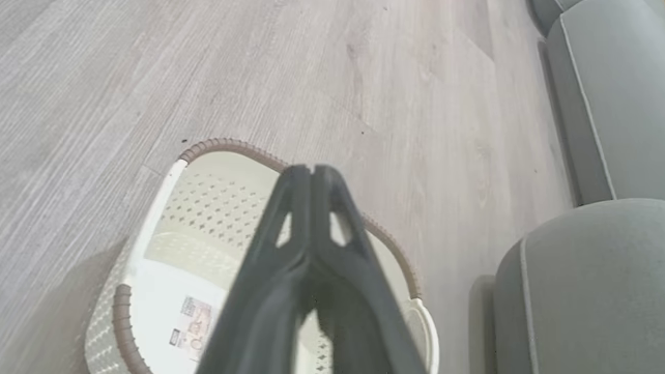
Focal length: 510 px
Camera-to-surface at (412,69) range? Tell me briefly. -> About 111 cm.
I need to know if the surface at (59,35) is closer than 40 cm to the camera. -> nope
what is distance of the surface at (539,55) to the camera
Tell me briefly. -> Around 178 cm.
